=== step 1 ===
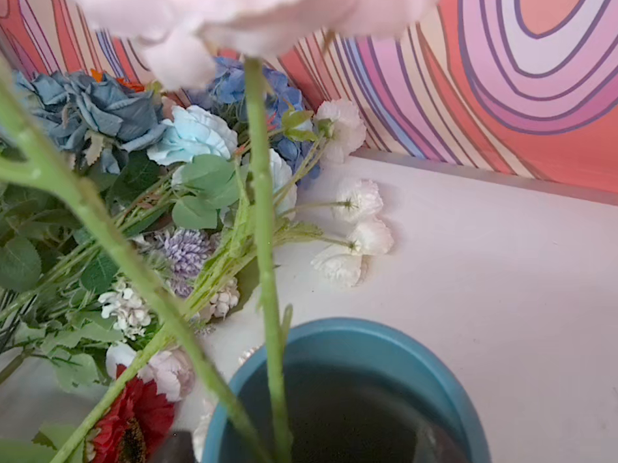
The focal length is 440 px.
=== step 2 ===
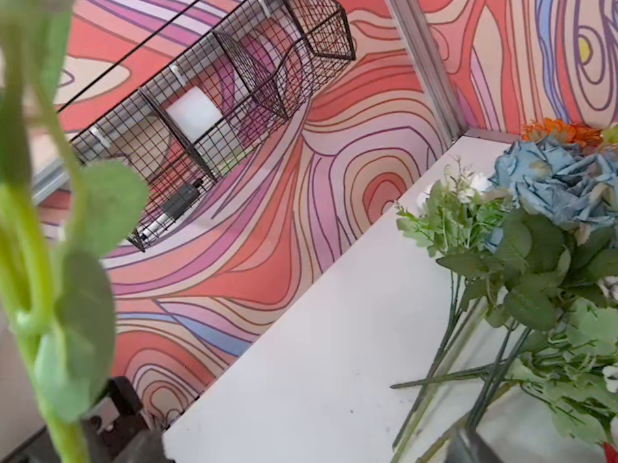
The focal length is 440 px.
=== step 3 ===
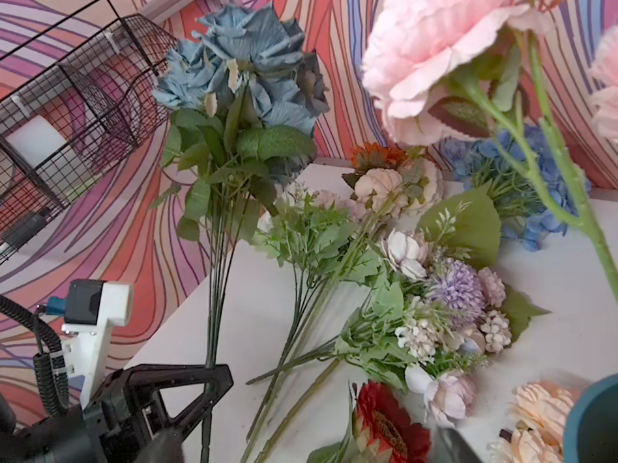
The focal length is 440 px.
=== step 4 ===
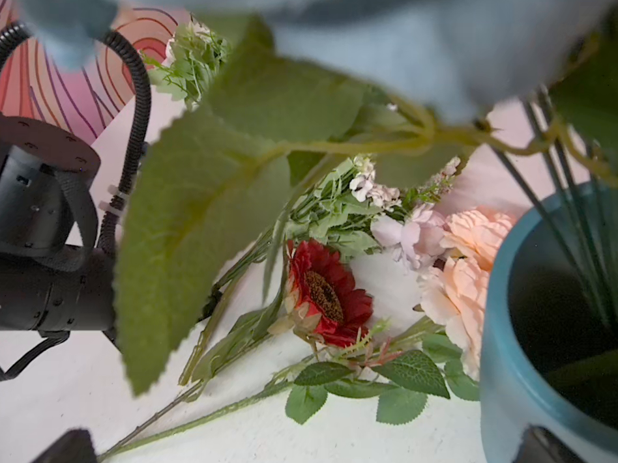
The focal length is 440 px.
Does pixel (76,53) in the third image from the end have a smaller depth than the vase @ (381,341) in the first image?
No
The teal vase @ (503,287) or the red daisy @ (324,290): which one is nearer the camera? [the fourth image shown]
The teal vase
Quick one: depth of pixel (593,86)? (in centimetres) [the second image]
Approximately 57.0 cm
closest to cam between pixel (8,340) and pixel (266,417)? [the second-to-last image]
Pixel (266,417)
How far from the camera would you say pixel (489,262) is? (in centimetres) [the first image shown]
Approximately 40.0 cm
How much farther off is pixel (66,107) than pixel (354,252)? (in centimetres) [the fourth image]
Approximately 26.2 cm
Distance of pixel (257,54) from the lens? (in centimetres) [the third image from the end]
Approximately 62.6 cm
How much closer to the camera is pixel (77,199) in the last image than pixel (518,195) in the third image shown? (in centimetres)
26.4 cm
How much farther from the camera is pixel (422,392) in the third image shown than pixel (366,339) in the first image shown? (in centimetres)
28.6 cm
